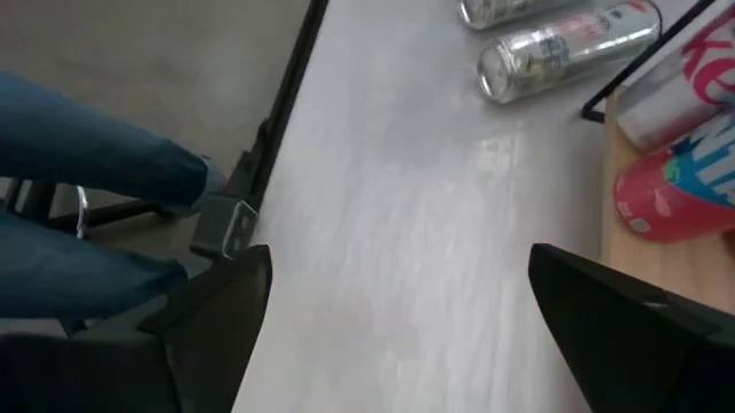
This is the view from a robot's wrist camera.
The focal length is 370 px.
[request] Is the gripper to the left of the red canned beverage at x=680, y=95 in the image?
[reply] yes
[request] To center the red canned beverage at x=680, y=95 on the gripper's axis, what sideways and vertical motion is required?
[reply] 197 mm right, then 40 mm up
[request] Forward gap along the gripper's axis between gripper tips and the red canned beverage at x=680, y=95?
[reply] 157 mm
